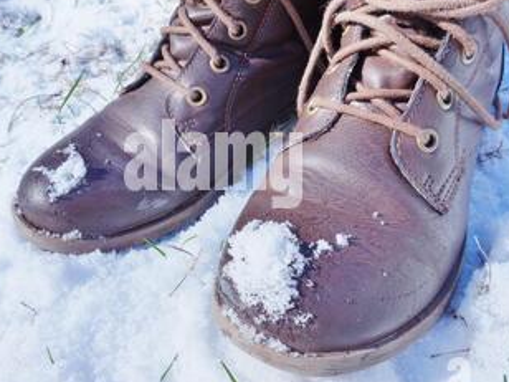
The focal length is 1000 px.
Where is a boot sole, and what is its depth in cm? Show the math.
Position in the image: (346, 358)
Endpoints: (240, 348), (442, 315)
Size in the image = sqrt((442 - 240)**2 + (348 - 315)**2) = 205 px
True size ~ 8.7 cm
Distance = focal length * true size / size in the image = 1000 * 8.7 / 205 = 42.4 cm
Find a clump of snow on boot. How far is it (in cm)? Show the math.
Position in the image: (266, 267)
Endpoints: (258, 222), (276, 319)
Size in the image = sqrt((276 - 258)**2 + (319 - 222)**2) = 99 px
True size ~ 4.3 cm
Distance = focal length * true size / size in the image = 1000 * 4.3 / 99 = 43.4 cm
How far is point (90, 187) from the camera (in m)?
0.497
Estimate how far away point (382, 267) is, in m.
0.434
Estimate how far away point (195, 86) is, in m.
0.517
